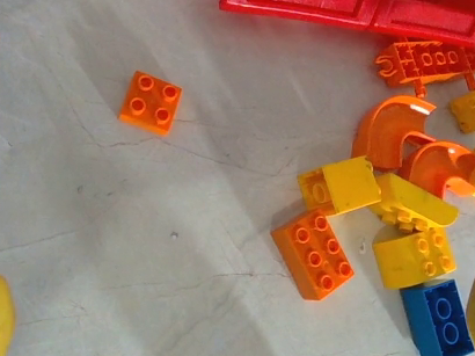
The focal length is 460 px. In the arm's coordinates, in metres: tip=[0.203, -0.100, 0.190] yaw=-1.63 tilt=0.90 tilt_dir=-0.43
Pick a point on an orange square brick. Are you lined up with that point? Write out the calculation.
Orange square brick: at (153, 99)
Where the gripper would land if it went straight down: (101, 299)
Gap right in the picture ≈ 0.018 m
Gap up in the picture ≈ 0.115 m
Picture right, in the arm's axes = (cos(yaw), sin(yaw)) = (cos(-1.63), sin(-1.63)) = (-0.059, -0.998)
Picture up, in the arm's axes = (-sin(yaw), cos(yaw)) = (0.998, -0.059)
Move = gap right · picture right + gap up · picture up = 0.018 · (-0.059, -0.998) + 0.115 · (0.998, -0.059) = (0.114, -0.025) m
Target = tip + move = (0.203, -0.100) + (0.114, -0.025) = (0.317, -0.125) m
Length of the move = √(0.114² + (-0.025)²) = 0.117 m
Lined up (within 0.02 m)? 0.117 ≥ 0.02, so no
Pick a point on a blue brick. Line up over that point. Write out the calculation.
Blue brick: at (433, 310)
Where the gripper would land if it went straight down: (101, 299)
Gap right in the picture ≈ 0.213 m
Gap up in the picture ≈ -0.008 m
Picture right, in the arm's axes = (cos(yaw), sin(yaw)) = (cos(-1.63), sin(-1.63)) = (-0.059, -0.998)
Picture up, in the arm's axes = (-sin(yaw), cos(yaw)) = (0.998, -0.059)
Move = gap right · picture right + gap up · picture up = 0.213 · (-0.059, -0.998) + (-0.008) · (0.998, -0.059) = (-0.021, -0.212) m
Target = tip + move = (0.203, -0.100) + (-0.021, -0.212) = (0.182, -0.312) m
Length of the move = √((-0.021)² + (-0.212)²) = 0.213 m
Lined up already (within 0.02 m)? 0.213 ≥ 0.02, so no
